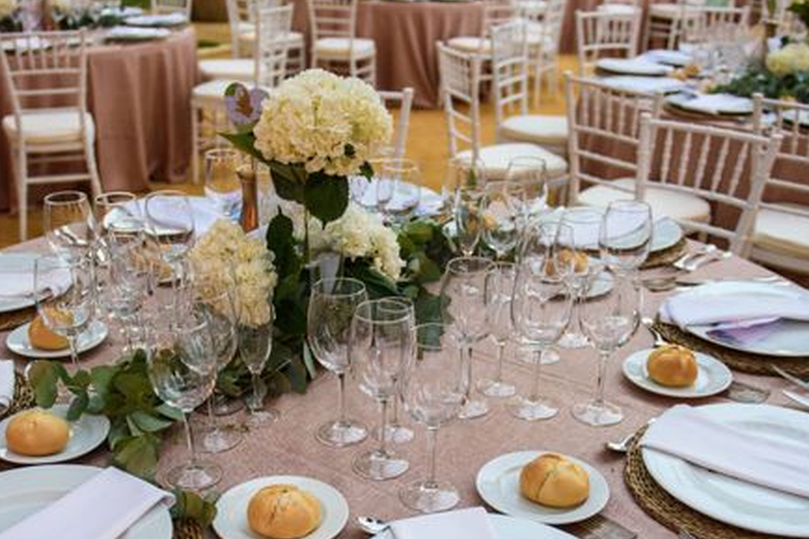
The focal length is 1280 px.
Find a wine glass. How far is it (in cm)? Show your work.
Pixel: (433, 409)
Edge pixels: (429, 513), (437, 325)
Size in the image = sqrt((437 - 429)^2 + (513 - 325)^2) = 188 px
True size: about 20.4 cm
Distance = focal length * true size / size in the image = 1280 * 20.4 / 188 = 138.9 cm
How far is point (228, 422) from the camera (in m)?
1.61
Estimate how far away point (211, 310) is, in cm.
145.1
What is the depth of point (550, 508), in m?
1.41
